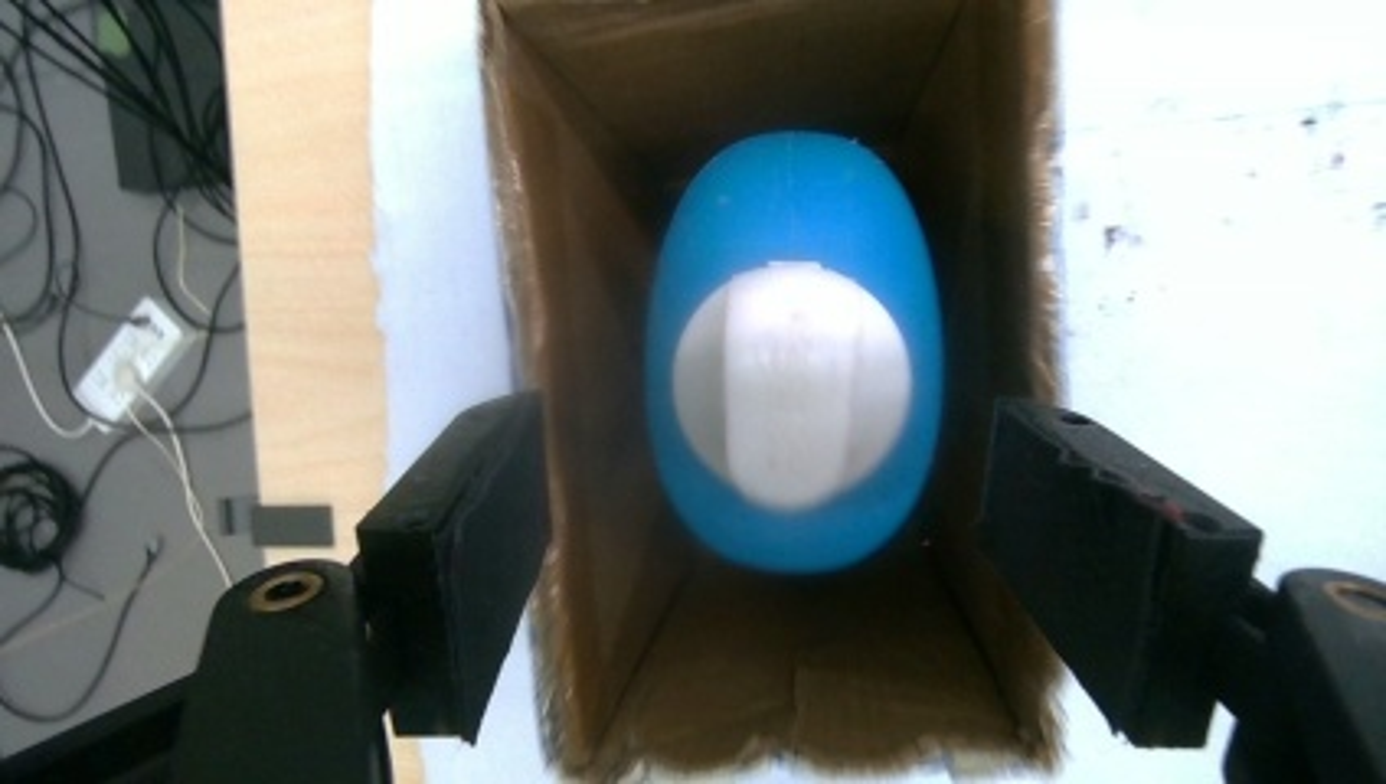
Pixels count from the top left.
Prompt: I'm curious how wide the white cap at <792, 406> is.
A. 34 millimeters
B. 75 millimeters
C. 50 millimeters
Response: A.

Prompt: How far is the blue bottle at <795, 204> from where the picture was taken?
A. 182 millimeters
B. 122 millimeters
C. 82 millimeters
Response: B.

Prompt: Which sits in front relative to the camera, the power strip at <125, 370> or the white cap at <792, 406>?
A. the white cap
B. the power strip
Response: A.

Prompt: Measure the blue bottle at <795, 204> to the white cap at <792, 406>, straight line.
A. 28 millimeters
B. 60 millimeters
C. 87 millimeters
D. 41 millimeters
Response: D.

